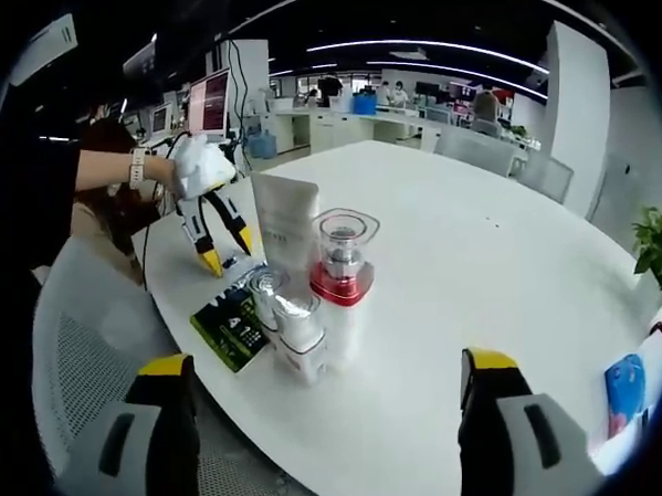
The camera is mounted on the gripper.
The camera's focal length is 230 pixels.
Out of point (281, 209) and point (507, 246), closest to the camera is point (281, 209).
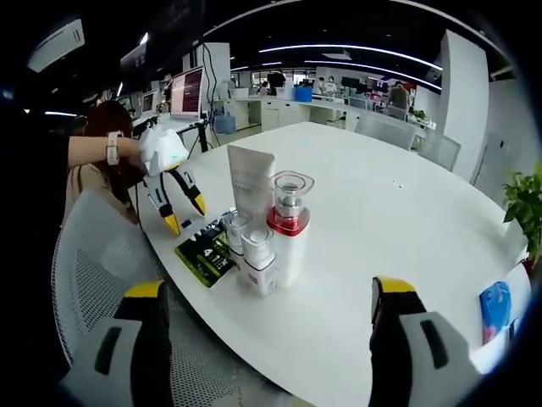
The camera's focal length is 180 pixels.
Out of point (270, 52) and point (258, 345), closest to the camera is point (258, 345).
